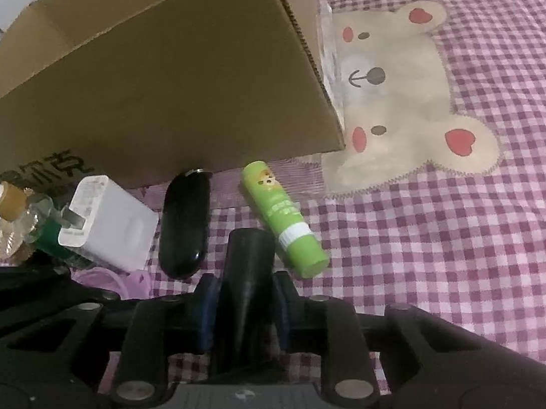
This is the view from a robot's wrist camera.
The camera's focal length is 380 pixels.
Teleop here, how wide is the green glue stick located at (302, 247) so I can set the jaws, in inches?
roughly 0.6 in
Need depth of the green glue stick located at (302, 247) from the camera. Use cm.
roughly 15.7 cm
